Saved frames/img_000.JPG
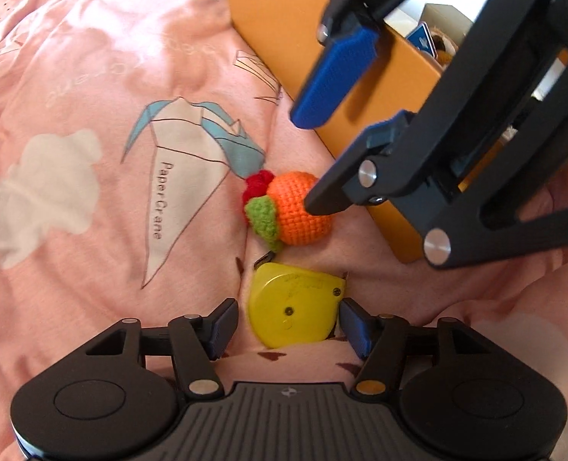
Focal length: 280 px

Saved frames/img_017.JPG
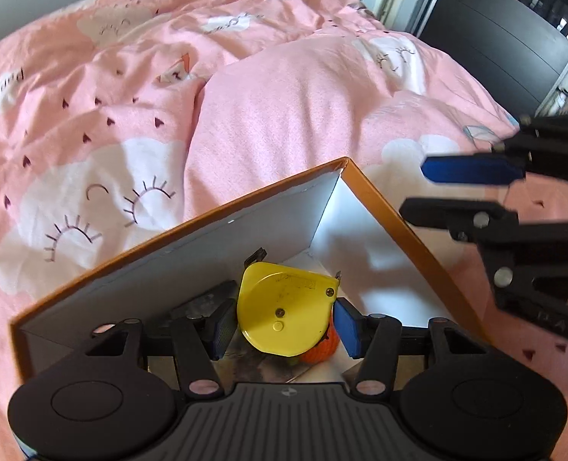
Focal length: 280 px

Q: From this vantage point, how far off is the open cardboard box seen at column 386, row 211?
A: 13.3 centimetres
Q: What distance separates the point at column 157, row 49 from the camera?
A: 34.2 centimetres
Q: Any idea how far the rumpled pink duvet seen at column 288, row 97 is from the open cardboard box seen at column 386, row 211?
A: 15.1 centimetres
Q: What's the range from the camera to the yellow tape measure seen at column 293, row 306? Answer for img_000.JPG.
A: 12.6 centimetres
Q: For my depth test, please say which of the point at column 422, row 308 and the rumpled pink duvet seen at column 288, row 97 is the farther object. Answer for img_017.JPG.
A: The rumpled pink duvet seen at column 288, row 97
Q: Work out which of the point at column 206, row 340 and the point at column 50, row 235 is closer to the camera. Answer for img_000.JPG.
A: The point at column 206, row 340
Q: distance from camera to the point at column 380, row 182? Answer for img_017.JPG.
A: 19.9 centimetres
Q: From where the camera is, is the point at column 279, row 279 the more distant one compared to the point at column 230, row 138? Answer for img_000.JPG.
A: Nope
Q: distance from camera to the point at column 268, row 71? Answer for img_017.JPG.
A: 24.0 centimetres
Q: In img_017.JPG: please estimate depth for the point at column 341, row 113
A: 22.5 centimetres
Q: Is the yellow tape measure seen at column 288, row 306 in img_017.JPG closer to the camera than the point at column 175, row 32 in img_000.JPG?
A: Yep
